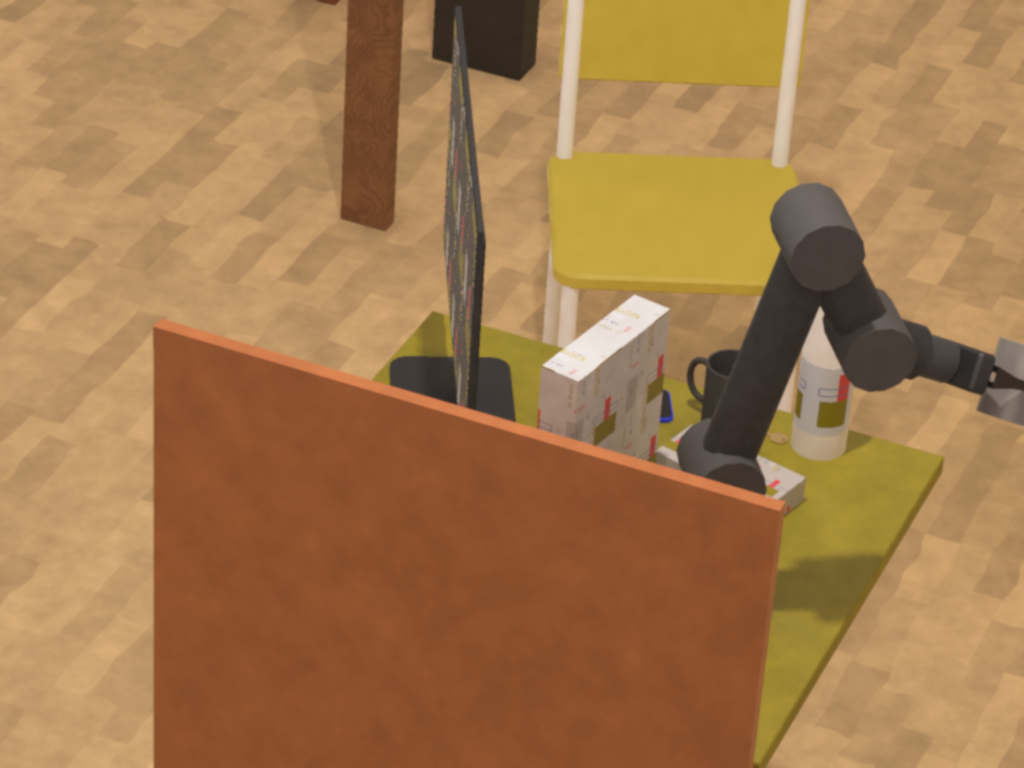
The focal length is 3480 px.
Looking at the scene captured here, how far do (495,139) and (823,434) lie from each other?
2.45m

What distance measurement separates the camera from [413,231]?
22.149 ft

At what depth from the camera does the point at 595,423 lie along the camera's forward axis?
4445mm

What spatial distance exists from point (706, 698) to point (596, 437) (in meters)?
0.50

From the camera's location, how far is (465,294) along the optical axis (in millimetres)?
4520

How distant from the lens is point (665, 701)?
4113mm

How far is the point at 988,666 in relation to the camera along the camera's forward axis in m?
5.71

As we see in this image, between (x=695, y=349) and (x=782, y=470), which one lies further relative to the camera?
(x=695, y=349)

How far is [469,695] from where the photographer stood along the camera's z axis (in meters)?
4.24

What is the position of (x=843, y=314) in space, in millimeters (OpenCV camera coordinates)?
(405, -85, 4242)

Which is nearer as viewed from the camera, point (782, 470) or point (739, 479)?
point (739, 479)

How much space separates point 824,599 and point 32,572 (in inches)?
69.05

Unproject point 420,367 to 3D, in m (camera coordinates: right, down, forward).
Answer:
(-0.128, -0.023, 4.876)

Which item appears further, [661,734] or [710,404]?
[710,404]

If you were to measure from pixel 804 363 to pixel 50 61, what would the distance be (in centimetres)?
295.0

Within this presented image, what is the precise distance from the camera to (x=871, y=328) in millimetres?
4243

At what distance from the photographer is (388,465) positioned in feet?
13.47
